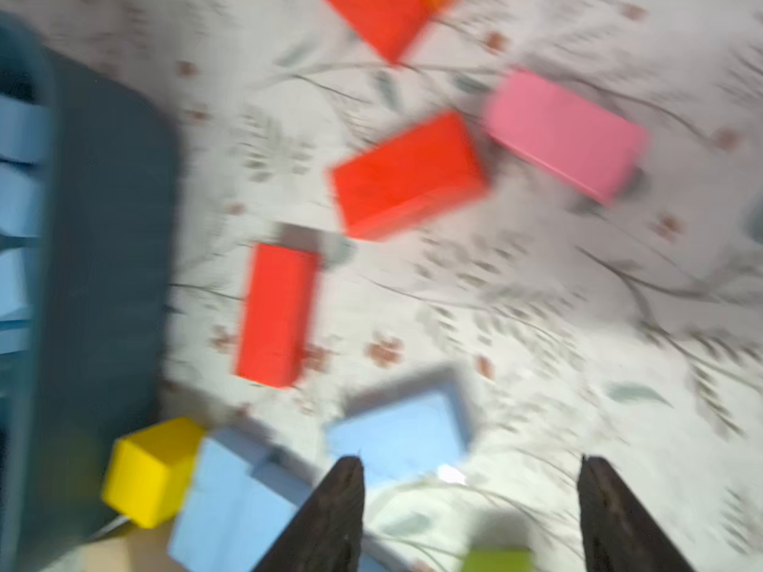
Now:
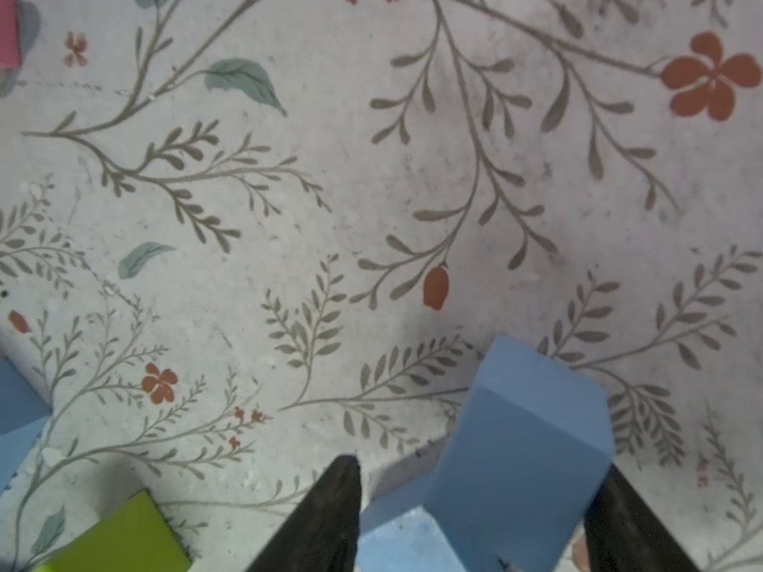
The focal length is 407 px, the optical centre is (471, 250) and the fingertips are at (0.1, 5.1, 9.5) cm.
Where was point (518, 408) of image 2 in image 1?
out of view
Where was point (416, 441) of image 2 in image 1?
out of view
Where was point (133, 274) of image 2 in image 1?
[620, 400]
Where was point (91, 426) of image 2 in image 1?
[507, 477]
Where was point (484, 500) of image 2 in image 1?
out of view
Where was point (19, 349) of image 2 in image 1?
[470, 383]
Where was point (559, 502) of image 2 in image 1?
out of view
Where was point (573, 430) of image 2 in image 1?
out of view
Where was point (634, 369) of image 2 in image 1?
out of view
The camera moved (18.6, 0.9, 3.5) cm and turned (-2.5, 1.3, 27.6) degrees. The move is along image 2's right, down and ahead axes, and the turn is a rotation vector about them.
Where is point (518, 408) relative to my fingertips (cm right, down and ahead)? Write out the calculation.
In image 1: out of view, so can't triangulate
Estimated depth ≈ 8.2 cm
Right of the camera ≈ 1.0 cm
Down from the camera ≈ 3.0 cm
Offset = (right, down, depth) - fingertips = (1.0, 3.0, 8.2) - (0.1, 5.1, 9.5) = (0.9, -2.1, -1.3) cm
Would the fingertips close on that exact spot? no
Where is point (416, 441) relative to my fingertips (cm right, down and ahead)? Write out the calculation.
In image 1: out of view, so can't triangulate
Estimated depth ≈ 11.8 cm
Right of the camera ≈ -1.6 cm
Down from the camera ≈ 5.2 cm
Offset = (right, down, depth) - fingertips = (-1.6, 5.2, 11.8) - (0.1, 5.1, 9.5) = (-1.7, 0.1, 2.3) cm
Would the fingertips close on that exact spot? no
